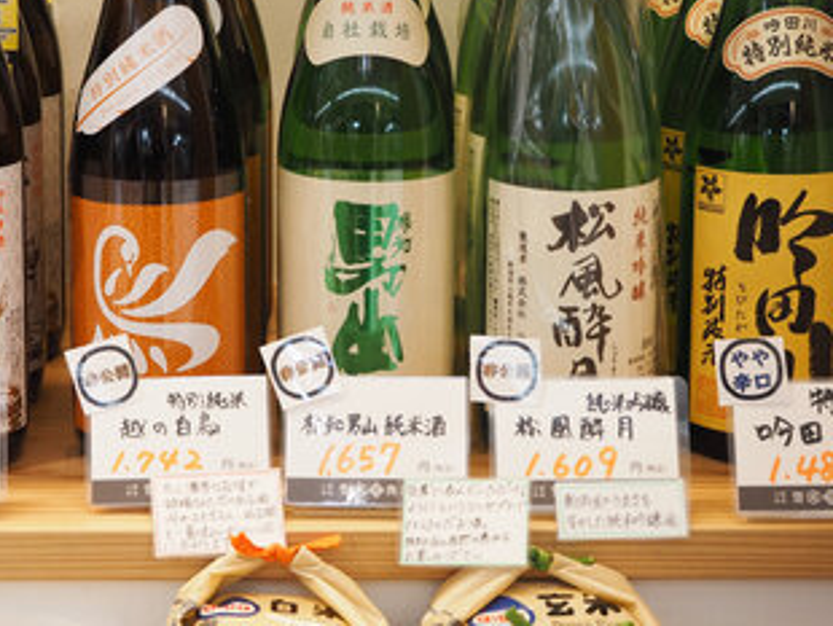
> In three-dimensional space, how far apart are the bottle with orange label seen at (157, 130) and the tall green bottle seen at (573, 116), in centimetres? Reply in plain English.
About 18.0 cm.
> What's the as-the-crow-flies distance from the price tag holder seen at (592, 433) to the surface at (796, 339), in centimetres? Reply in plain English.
Roughly 10.6 cm in a straight line.
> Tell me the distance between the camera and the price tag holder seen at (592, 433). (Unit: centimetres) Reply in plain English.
It's roughly 100.4 cm from the lens.
